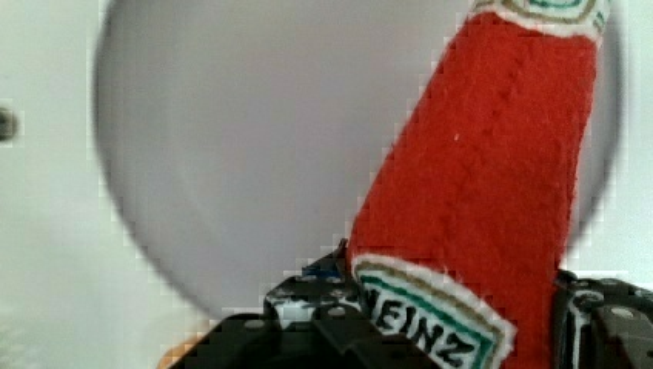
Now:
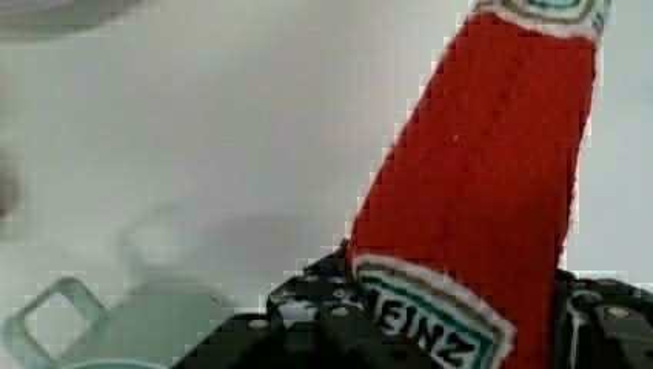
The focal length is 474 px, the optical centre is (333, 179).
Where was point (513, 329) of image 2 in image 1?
moved
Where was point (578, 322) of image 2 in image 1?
on the gripper
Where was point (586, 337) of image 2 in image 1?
on the gripper
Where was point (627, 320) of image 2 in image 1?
on the gripper
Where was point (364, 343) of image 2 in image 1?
on the gripper
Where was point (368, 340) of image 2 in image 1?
on the gripper
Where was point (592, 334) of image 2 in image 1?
on the gripper
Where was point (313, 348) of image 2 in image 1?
on the gripper
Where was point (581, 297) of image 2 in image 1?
on the gripper
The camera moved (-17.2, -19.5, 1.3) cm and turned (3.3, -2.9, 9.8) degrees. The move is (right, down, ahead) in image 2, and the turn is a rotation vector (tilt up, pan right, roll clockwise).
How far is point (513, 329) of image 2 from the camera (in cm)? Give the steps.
In image 1: it moved, so can't triangulate
Estimated depth ≈ 12.0 cm
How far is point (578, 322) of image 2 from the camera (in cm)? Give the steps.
In image 1: it moves with the camera, so can't triangulate
Estimated depth ≈ 11.7 cm
